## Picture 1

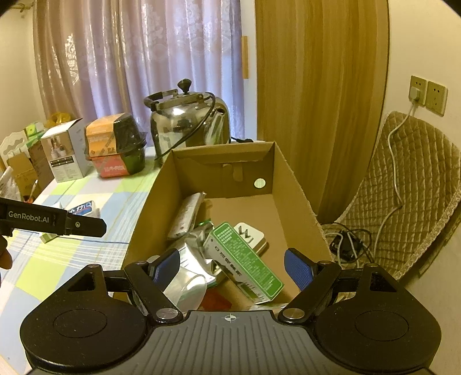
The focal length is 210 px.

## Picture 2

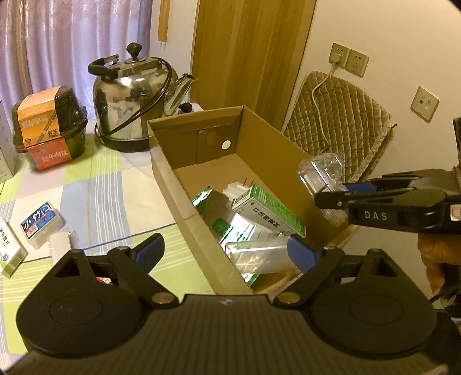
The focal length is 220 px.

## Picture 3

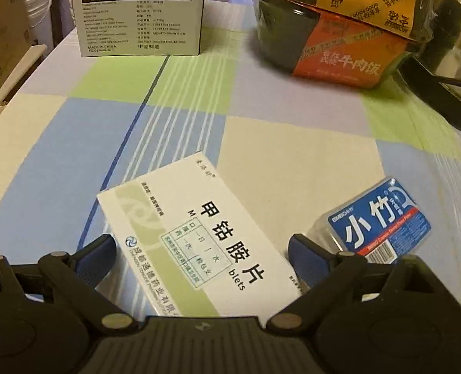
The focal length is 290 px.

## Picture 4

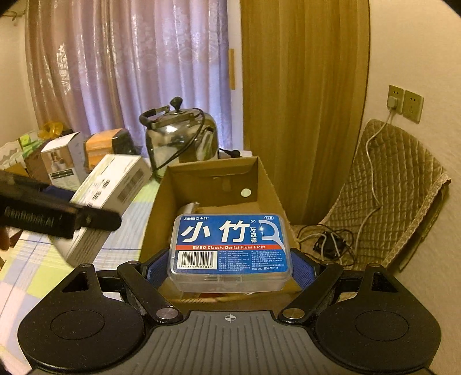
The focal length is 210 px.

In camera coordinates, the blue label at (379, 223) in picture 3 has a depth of 16.0 centimeters.
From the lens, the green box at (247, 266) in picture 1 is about 25.5 centimeters away.
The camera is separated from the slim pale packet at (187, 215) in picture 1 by 37.6 centimeters.
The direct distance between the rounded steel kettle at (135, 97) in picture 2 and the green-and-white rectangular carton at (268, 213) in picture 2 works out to 36.0 centimeters.
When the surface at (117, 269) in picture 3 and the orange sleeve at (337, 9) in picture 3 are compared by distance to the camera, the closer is the surface at (117, 269) in picture 3.
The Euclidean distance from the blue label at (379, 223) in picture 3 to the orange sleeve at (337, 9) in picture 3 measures 17.8 centimeters.
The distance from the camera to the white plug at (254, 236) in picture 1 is 35.1 centimeters.
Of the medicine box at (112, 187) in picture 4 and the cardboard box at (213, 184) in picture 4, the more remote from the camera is the cardboard box.
